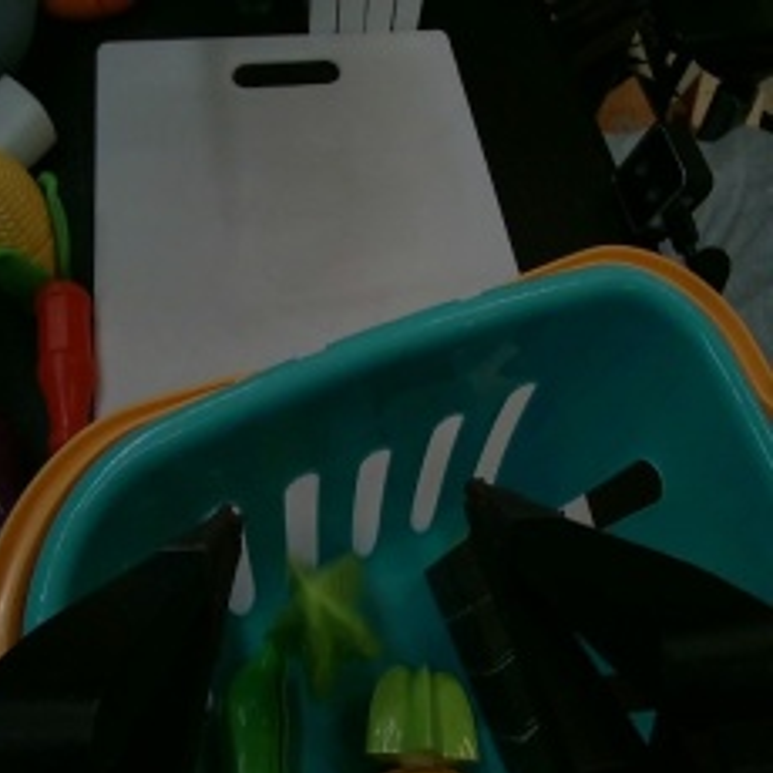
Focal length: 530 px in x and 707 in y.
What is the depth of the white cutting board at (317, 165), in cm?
38.6
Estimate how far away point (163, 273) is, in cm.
34.0
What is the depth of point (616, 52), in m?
0.804
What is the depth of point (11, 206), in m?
0.268
